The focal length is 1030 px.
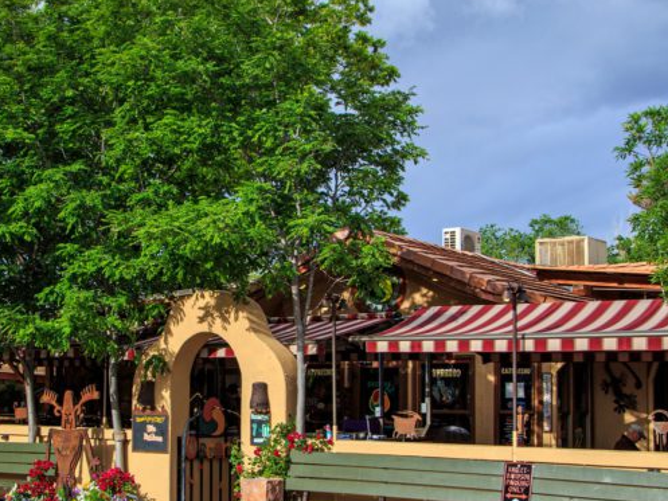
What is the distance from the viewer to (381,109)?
14040 millimetres

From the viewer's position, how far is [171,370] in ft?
47.0

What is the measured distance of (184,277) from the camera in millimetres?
13817

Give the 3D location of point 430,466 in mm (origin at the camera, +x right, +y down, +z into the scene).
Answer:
(1071, 2404, 11474)

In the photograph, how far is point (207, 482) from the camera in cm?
1484

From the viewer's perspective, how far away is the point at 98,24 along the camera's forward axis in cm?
1687

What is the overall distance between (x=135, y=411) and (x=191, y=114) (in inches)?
169

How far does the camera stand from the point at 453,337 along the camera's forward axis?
14.7 metres

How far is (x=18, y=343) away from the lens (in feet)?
48.6

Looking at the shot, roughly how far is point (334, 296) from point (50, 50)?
609cm

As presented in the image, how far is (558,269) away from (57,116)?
404 inches

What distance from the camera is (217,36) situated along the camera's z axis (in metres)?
15.0

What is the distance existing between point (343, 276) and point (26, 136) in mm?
4892

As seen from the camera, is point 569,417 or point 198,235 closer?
point 198,235

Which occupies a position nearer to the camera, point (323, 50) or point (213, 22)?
point (213, 22)

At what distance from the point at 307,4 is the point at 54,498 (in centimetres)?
1446

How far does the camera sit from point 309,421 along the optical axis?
781 inches

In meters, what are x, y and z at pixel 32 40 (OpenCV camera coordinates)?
(-5.22, -3.63, 17.85)

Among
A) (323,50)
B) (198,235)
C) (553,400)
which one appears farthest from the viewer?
(323,50)

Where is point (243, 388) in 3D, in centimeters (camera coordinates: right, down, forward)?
(-125, 192, 1428)

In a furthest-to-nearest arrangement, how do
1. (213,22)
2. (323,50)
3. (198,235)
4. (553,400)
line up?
1. (323,50)
2. (553,400)
3. (213,22)
4. (198,235)

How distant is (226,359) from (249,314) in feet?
24.6

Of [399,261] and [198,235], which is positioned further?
[399,261]
